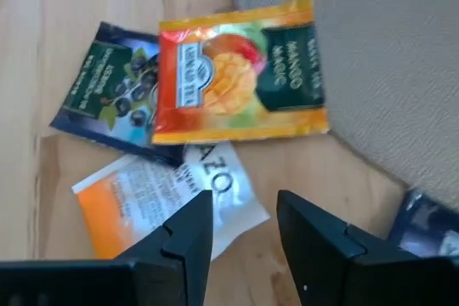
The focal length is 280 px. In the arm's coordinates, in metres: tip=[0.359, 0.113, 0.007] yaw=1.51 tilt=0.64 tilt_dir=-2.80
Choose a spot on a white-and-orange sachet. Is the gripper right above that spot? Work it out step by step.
White-and-orange sachet: at (150, 200)
Spot straight below the gripper: (255, 202)
Gap right in the image ~ -0.049 m
Gap up in the image ~ 0.002 m
Image right, in the arm's axes = (cos(yaw), sin(yaw)) = (cos(1.51), sin(1.51)) = (0.061, 0.998)
Image up, in the arm's axes = (-sin(yaw), cos(yaw)) = (-0.998, 0.061)
Move = gap right * image right + gap up * image up = -0.049 * (0.061, 0.998) + 0.002 * (-0.998, 0.061) = (-0.005, -0.049) m
Goal = tip + move = (0.359, 0.113) + (-0.005, -0.049) = (0.354, 0.064) m
Length of the move = sqrt((-0.005)**2 + (-0.049)**2) = 0.049 m
Lined up (within 0.02 m)? 0.049 >= 0.02, so no
